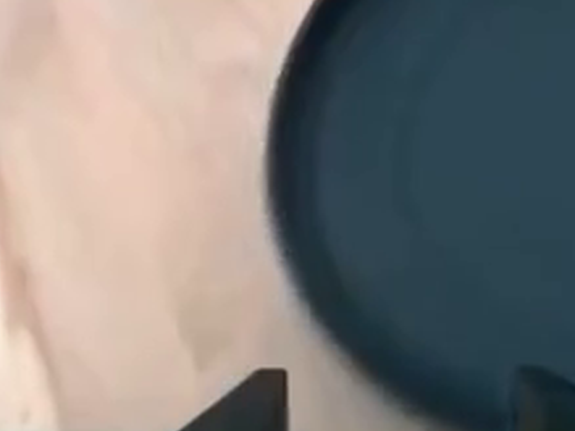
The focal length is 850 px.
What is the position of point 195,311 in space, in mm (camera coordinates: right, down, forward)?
(-29, 30, 270)

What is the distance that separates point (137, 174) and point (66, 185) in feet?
0.103

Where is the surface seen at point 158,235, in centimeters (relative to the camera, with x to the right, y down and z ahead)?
(-4.3, 0.7, 29.0)

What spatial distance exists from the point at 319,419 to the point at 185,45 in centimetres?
15.5

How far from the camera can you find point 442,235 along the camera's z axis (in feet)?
0.781

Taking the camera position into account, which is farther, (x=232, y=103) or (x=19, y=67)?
(x=19, y=67)

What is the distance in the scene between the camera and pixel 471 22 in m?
0.261

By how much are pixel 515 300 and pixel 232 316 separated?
88mm

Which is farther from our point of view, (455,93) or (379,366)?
(455,93)

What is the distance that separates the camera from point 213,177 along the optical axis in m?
0.290

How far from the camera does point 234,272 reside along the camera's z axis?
0.270 meters

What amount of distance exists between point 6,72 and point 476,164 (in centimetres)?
21.3

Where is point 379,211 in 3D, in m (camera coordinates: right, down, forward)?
(0.027, -0.001, 0.247)

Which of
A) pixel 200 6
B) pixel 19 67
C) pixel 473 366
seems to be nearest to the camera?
pixel 473 366

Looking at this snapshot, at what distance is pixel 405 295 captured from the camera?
0.758 feet

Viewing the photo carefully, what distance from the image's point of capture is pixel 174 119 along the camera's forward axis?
309 millimetres

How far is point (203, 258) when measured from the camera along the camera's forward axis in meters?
0.278

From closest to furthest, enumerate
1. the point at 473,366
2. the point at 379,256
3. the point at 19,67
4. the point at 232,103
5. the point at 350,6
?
the point at 473,366
the point at 379,256
the point at 350,6
the point at 232,103
the point at 19,67

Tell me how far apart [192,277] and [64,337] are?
51mm

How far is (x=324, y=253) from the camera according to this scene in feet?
0.790

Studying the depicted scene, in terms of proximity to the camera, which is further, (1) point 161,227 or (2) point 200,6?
(2) point 200,6

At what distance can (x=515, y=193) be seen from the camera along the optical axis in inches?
9.24

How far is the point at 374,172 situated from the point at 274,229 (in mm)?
37
